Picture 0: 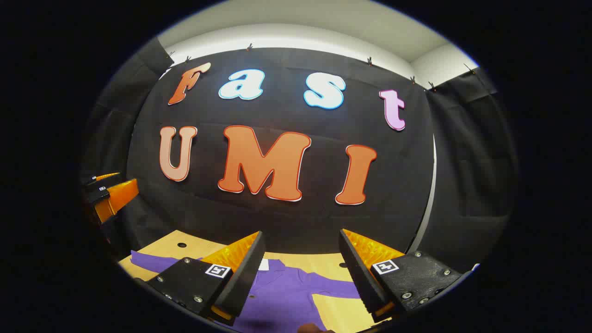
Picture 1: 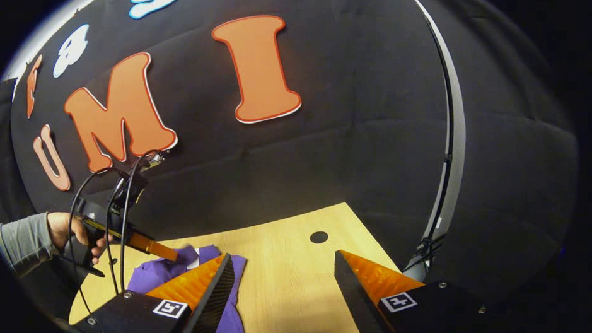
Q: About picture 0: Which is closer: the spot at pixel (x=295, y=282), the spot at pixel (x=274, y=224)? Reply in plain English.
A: Of the spot at pixel (x=274, y=224) and the spot at pixel (x=295, y=282), the one nearer the lens is the spot at pixel (x=295, y=282).
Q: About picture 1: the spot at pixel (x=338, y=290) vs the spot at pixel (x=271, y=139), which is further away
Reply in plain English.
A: Depth comparison of the spot at pixel (x=338, y=290) and the spot at pixel (x=271, y=139): the farther is the spot at pixel (x=271, y=139).
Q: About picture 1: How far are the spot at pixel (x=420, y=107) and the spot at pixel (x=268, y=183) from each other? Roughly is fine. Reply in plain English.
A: The actual distance between the spot at pixel (x=420, y=107) and the spot at pixel (x=268, y=183) is close to 0.56 m.
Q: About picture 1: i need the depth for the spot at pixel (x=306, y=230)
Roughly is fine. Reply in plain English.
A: Along the camera's viewing axis, the spot at pixel (x=306, y=230) is 0.59 m out.
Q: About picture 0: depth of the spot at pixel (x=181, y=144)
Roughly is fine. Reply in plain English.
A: The scene depth at the spot at pixel (x=181, y=144) is 0.52 m.
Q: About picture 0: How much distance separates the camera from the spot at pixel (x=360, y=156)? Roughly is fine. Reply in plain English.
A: The distance between the lens and the spot at pixel (x=360, y=156) is 0.60 m.
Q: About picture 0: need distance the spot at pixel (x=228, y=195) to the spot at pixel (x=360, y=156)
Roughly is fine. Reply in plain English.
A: The straight-line distance between the spot at pixel (x=228, y=195) and the spot at pixel (x=360, y=156) is 0.60 m.
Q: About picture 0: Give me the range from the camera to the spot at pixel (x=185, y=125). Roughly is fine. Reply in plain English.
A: The estimated depth of the spot at pixel (x=185, y=125) from the camera is 0.51 m.
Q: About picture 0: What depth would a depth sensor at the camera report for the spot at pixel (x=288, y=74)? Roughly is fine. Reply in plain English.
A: The camera's distance to the spot at pixel (x=288, y=74) comes out to 0.55 m.
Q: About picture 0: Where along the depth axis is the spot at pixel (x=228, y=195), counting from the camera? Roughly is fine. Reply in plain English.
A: The camera sees the spot at pixel (x=228, y=195) at a depth of 0.57 m.
